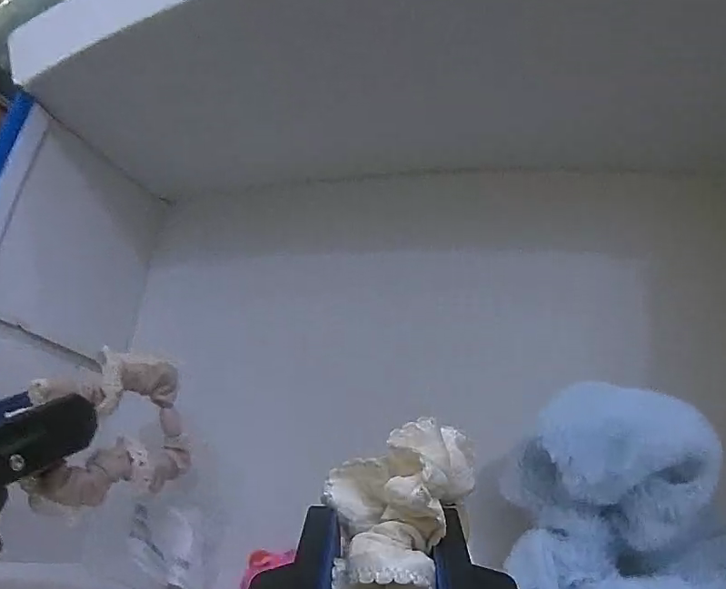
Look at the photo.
camera distance: the point at (223, 289) less than the point at (681, 545)? (Y/N) N
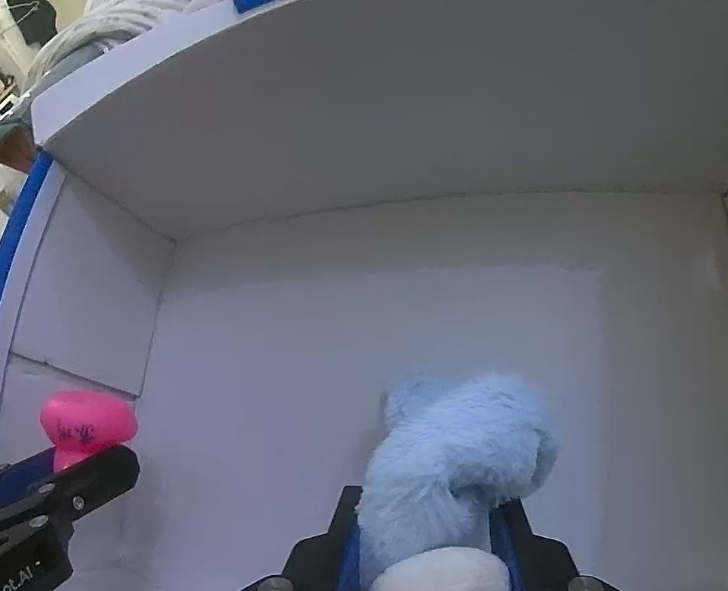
camera distance: the point at (161, 400) less than the point at (710, 61)? (Y/N) N
